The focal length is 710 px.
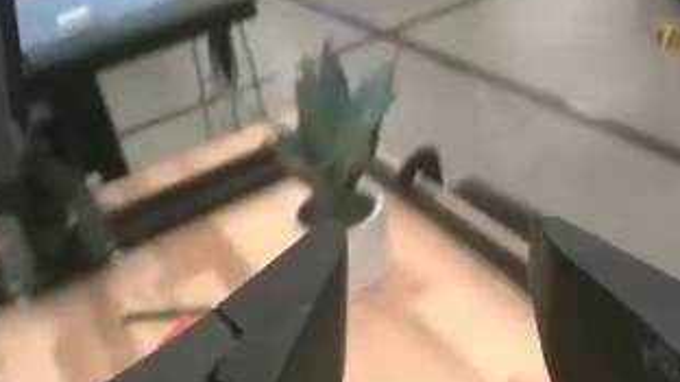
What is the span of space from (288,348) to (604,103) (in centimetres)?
289.1

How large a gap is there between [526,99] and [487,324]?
238.9cm

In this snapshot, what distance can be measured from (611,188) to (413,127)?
2.834 feet

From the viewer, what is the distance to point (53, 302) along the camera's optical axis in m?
0.805

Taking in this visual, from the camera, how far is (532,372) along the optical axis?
59.6cm

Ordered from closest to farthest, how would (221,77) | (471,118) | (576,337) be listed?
1. (576,337)
2. (221,77)
3. (471,118)

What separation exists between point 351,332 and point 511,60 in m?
2.770

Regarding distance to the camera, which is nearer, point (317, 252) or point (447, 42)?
point (317, 252)

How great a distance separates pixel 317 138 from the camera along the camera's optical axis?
65.5 cm

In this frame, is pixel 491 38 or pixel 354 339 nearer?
pixel 354 339

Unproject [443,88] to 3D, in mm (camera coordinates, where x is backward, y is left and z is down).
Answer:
(-3113, -464, -458)

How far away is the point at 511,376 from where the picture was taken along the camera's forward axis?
59.6cm

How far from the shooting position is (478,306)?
2.200ft

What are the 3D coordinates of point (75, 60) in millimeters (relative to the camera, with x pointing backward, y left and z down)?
(-1106, 412, -205)

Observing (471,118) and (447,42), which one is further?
(447,42)

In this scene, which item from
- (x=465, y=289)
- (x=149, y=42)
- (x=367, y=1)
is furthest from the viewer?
(x=367, y=1)

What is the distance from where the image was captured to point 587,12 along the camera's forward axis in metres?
3.536

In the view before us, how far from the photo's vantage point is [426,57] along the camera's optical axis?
342.6 cm

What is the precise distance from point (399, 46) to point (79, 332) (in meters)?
3.024

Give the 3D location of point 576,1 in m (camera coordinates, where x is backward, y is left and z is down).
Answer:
(-3.708, -1.287, -1.028)

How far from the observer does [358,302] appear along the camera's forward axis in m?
0.709

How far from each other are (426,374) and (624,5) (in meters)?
3.420

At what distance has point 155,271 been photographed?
816 mm
